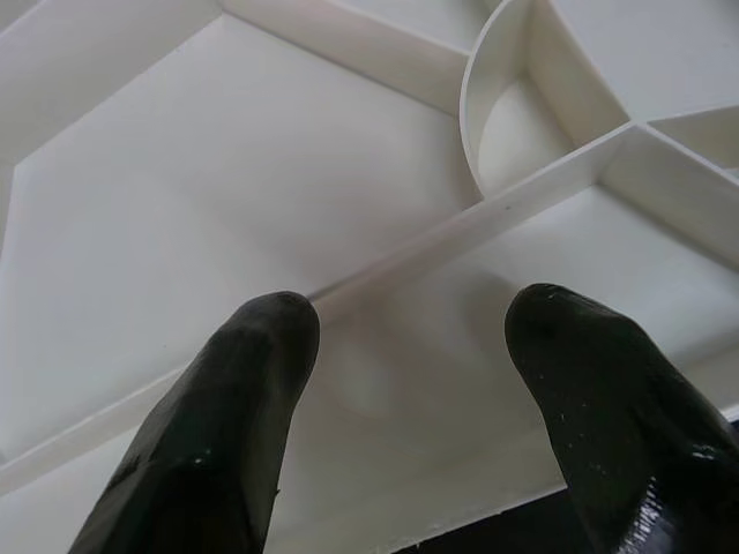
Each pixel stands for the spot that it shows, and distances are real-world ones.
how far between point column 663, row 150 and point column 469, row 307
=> 5.4cm
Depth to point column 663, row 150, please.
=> 10.0cm
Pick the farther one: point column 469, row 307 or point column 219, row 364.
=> Point column 469, row 307
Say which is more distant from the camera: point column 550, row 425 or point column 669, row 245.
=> Point column 669, row 245
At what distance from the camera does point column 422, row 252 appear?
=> 11.9cm
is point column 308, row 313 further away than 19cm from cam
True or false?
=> False
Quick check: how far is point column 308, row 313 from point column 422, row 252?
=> 3.7cm
